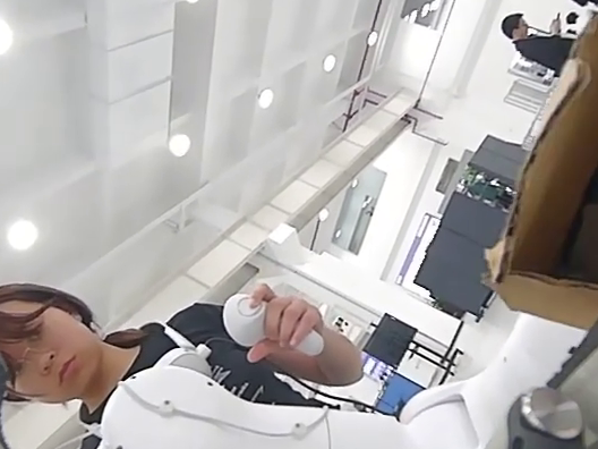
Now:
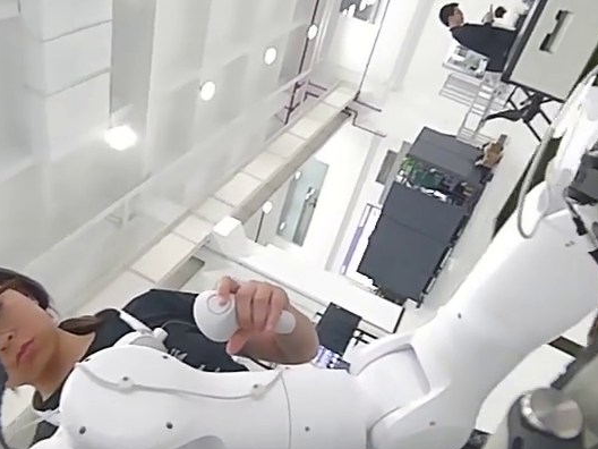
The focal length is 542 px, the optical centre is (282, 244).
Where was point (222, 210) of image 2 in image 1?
[277, 217]
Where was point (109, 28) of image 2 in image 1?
[170, 38]
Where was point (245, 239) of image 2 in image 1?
[300, 247]
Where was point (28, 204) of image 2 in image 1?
[91, 208]
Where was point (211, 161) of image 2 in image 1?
[268, 168]
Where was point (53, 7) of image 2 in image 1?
[119, 18]
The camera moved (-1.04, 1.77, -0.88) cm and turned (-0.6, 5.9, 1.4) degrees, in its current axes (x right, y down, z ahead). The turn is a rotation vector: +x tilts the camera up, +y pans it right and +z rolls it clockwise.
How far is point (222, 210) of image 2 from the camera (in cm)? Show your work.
Same point in image 1: (277, 217)
Lens distortion: small
Corrected for the turn = (277, 217) rotated by (0.6, -5.9, -1.4) degrees = (220, 212)
Parallax in x = 220 − 222 = -2 px, too small to triangulate
Depth by eye ≈ 576.5 cm
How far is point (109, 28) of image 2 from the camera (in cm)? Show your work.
Same point in image 1: (170, 38)
Lens distortion: small
Corrected for the turn = (170, 38) rotated by (0.6, -5.9, -1.4) degrees = (104, 29)
Parallax in x = 104 − 109 = -5 px, too small to triangulate
Depth by eye ≈ 425.5 cm
